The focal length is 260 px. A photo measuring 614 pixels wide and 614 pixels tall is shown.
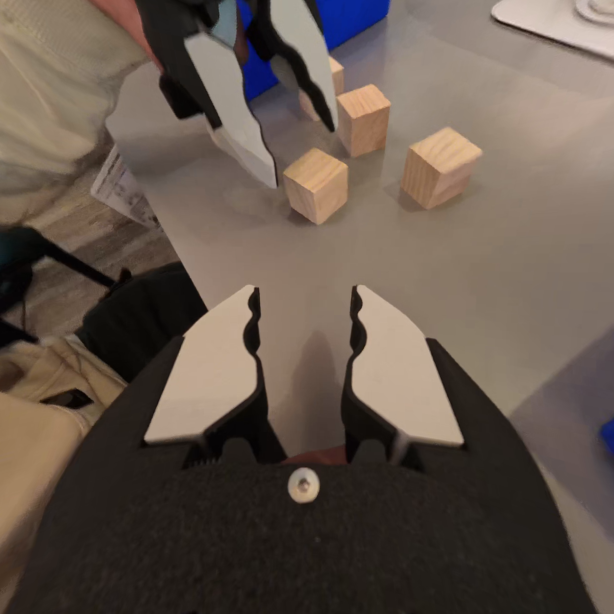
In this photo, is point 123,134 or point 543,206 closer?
point 543,206

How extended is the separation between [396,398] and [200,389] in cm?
5.4

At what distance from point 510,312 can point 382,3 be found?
1.482ft

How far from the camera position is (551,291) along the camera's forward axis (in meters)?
0.19

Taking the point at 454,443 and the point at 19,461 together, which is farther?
the point at 19,461

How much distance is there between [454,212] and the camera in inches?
8.85

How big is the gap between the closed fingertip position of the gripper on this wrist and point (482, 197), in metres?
0.20

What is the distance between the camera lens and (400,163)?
256mm

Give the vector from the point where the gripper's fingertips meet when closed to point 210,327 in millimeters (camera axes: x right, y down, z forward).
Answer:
(-35, 17, -48)

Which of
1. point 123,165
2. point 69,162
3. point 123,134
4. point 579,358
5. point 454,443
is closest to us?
point 454,443

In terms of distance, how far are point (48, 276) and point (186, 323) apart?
55.24 inches

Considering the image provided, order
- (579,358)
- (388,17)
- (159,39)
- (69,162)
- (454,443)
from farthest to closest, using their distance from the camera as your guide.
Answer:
(388,17) → (69,162) → (579,358) → (159,39) → (454,443)

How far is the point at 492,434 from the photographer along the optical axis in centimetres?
6.2

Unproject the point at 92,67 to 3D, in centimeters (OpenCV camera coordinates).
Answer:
(-16.7, -18.6, 20.0)

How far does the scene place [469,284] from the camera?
0.647 feet

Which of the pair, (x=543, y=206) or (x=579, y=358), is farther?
(x=543, y=206)

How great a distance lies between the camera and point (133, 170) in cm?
30.7

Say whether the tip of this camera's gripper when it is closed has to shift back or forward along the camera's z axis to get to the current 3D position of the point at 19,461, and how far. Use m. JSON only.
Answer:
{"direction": "forward", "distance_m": 0.078}

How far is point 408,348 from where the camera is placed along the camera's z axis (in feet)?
0.29

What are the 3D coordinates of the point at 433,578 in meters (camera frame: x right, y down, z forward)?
(0.019, 0.041, 0.039)

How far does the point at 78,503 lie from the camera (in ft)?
0.16

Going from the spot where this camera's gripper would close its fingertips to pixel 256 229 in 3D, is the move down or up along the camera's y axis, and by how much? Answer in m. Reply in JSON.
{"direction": "up", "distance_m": 0.065}

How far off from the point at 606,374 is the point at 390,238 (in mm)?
166

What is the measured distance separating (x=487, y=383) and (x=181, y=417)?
184 millimetres

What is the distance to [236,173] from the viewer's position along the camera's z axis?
283mm

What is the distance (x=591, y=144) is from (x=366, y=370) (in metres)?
0.33

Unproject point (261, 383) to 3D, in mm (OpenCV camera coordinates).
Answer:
(-13, 22, 74)
